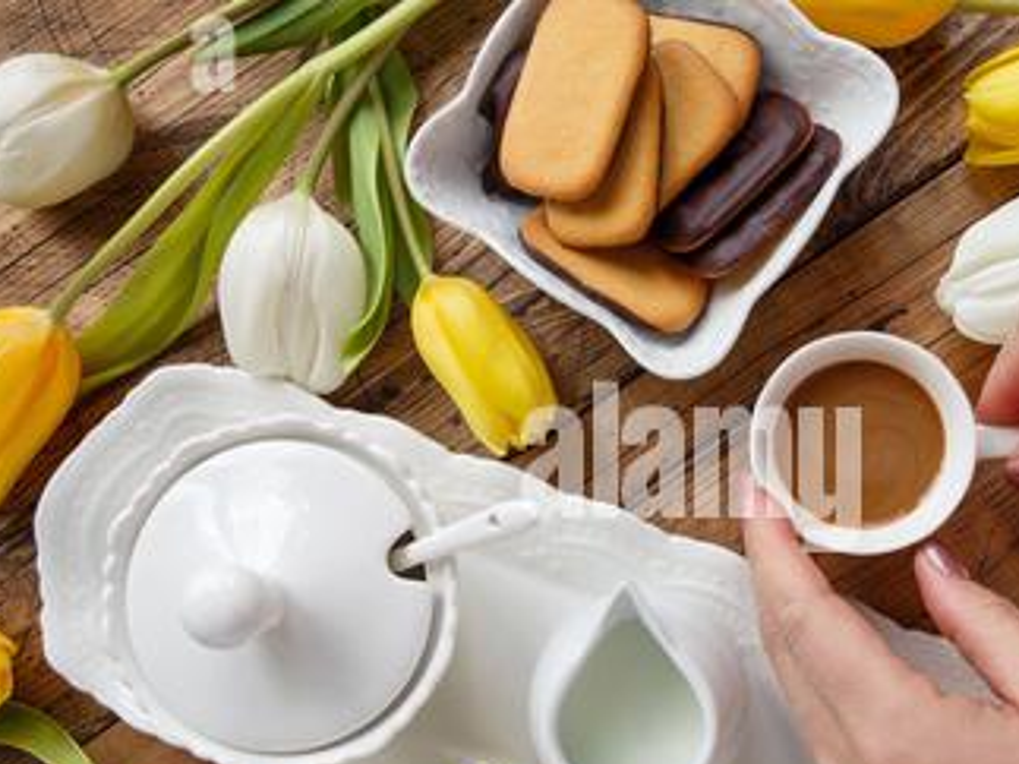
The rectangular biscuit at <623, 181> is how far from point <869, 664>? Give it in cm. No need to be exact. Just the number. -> 16
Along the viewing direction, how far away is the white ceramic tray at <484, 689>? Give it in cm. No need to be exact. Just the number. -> 78
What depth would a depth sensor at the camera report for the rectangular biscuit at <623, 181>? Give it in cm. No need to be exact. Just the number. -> 74
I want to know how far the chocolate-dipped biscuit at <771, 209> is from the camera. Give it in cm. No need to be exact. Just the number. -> 74
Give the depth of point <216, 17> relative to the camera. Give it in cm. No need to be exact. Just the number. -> 78
